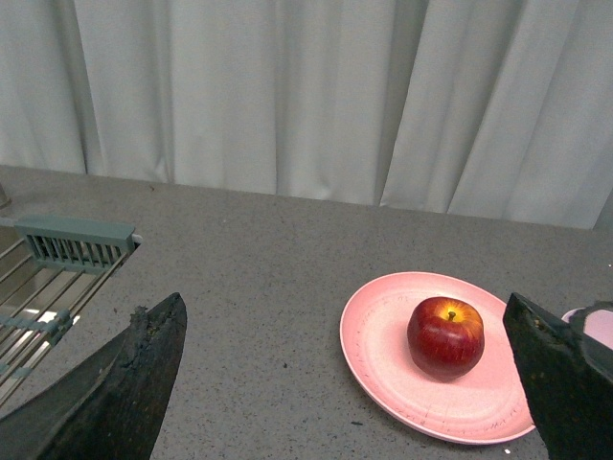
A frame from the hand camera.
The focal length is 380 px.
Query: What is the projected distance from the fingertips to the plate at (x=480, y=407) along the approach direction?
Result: 163 millimetres.
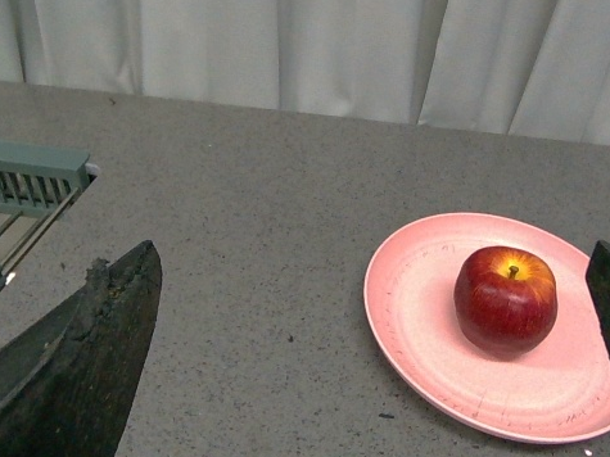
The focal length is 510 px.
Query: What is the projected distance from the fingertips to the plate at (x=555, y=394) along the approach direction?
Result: 163 millimetres.
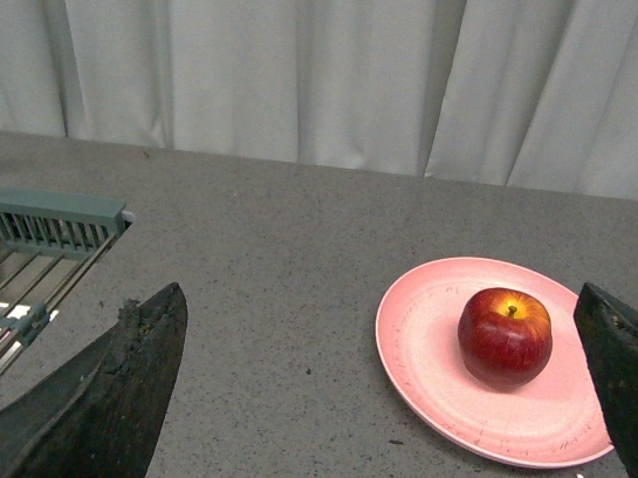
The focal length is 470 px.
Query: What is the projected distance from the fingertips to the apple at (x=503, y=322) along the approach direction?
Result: 200 millimetres.
